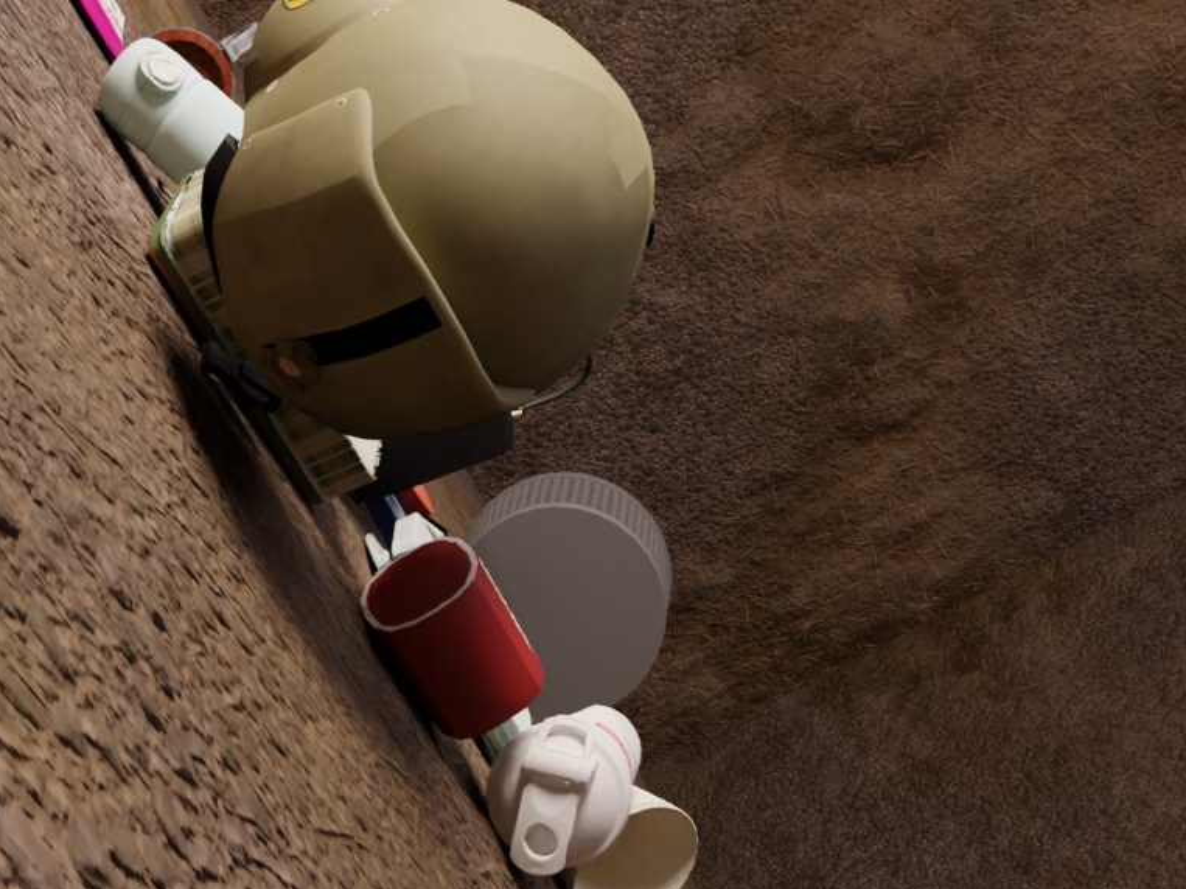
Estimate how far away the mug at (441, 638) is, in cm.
91.7
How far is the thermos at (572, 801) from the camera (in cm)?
100.6
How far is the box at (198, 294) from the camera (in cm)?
89.9
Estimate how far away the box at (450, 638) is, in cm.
106.5
